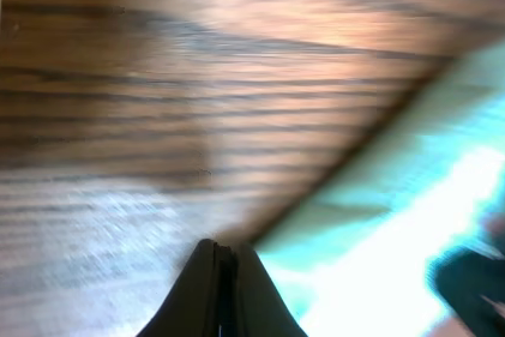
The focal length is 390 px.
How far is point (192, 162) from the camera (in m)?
0.10
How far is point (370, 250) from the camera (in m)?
0.12
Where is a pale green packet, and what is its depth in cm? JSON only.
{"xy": [491, 128], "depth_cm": 10.6}
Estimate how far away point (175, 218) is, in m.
0.11
